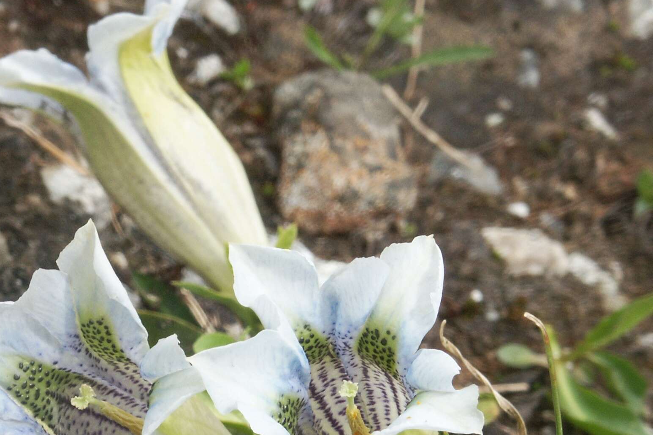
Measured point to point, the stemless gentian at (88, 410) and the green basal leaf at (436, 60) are 0.109 m apart.
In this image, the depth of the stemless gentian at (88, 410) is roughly 0.143 m.
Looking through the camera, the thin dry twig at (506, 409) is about 0.149 m away.
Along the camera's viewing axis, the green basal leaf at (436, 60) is 0.220 m out.
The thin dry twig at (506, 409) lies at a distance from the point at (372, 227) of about 0.065 m.
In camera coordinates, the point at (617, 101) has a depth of 0.234 m.
